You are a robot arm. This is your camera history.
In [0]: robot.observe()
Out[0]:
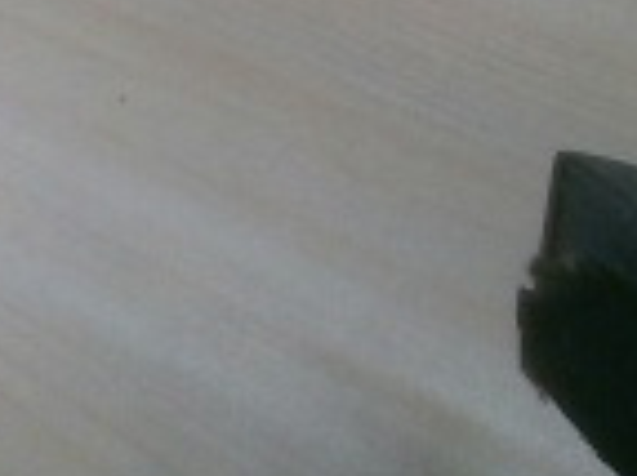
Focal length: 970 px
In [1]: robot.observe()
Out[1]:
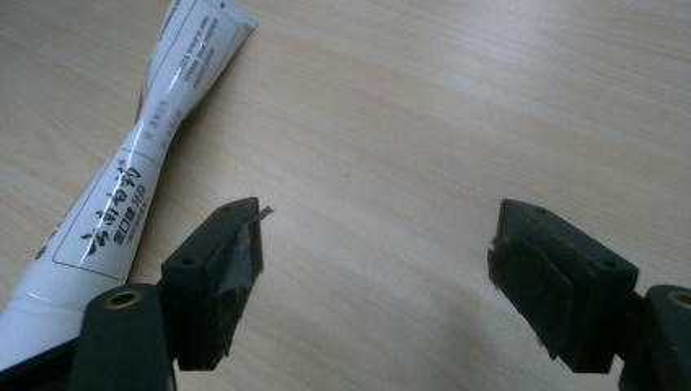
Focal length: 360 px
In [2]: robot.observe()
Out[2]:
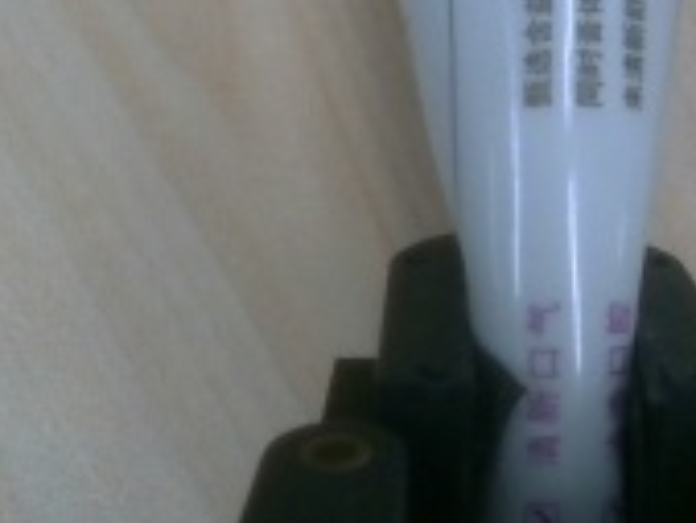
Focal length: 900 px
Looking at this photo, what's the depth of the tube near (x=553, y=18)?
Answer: 7.3 cm
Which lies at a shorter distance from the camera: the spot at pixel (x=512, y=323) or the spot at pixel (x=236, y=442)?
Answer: the spot at pixel (x=512, y=323)
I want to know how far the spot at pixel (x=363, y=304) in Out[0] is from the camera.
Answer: 14.5 cm
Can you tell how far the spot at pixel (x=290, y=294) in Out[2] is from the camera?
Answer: 12.3 cm
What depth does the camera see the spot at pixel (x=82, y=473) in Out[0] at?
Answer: 13.0 cm
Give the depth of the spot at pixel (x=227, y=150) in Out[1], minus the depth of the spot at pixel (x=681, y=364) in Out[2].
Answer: 9.7 cm
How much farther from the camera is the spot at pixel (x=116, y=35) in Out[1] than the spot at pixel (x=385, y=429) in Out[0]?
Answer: 8.6 cm
